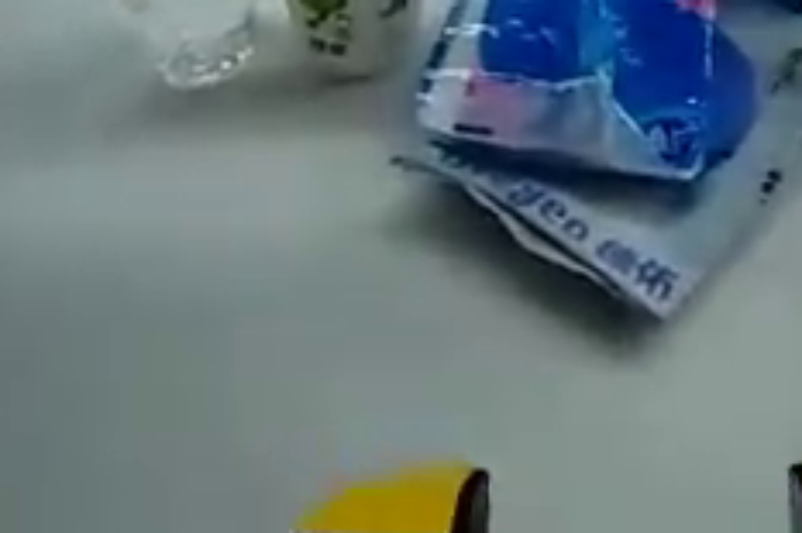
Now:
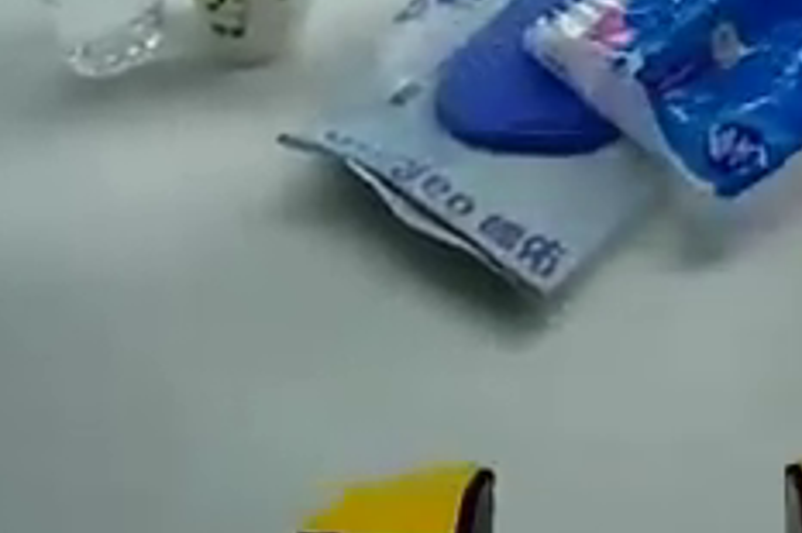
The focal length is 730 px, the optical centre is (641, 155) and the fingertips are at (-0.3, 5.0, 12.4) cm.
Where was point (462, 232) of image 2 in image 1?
[581, 257]
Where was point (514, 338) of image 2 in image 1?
[625, 362]
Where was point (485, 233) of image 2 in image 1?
[602, 258]
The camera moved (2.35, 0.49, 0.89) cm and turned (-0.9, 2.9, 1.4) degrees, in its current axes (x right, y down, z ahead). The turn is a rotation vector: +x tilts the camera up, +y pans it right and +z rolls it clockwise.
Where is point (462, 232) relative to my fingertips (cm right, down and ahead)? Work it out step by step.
In image 1: (581, 257)
Lens distortion: small
Corrected for the turn = (581, 257) rotated by (0.9, -2.9, -1.4) degrees = (546, 248)
Disparity in x = 546 − 462 = 84 px
Pixels from centre = 546 − 641 = -95 px
Depth = (focal length × move right − pixels from centre × move ahead) ÷ disparity = (730 × 2.35 − (-95) × 0.89) ÷ 84 = (1715.5 − (-84.55)) ÷ 84 = 1800.05 ÷ 84 = 21.4 cm
Right of the camera ≈ -5.4 cm
Down from the camera ≈ 2.3 cm
Offset = (right, down, depth) − fingertips = (-5.4, 2.3, 21.4) − (-0.3, 5.0, 12.4) = (-5.1, -2.7, 9.0) cm
If I closed now, would that point be between the fingertips? no
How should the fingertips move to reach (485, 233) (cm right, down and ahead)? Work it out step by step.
In image 1: (602, 258)
Lens distortion: small
Corrected for the turn = (602, 258) rotated by (0.9, -2.9, -1.4) degrees = (567, 248)
Disparity in x = 567 − 485 = 82 px
Pixels from centre = 567 − 641 = -74 px
Depth = (focal length × move right − pixels from centre × move ahead) ÷ disparity = (730 × 2.35 − (-74) × 0.89) ÷ 82 = (1715.5 − (-65.86)) ÷ 82 = 1781.36 ÷ 82 = 21.7 cm
Right of the camera = (x − centre x) × depth ÷ focal length = (485 − 641) × 21.7 ÷ 730 = -4.6 cm
Down from the camera = (y − centre y) × depth ÷ focal length = (233 − 155) × 21.7 ÷ 730 = 2.3 cm
Offset = (right, down, depth) − fingertips = (-4.6, 2.3, 21.7) − (-0.3, 5.0, 12.4) = (-4.3, -2.7, 9.3) cm
If I closed now, would that point be between the fingertips? no
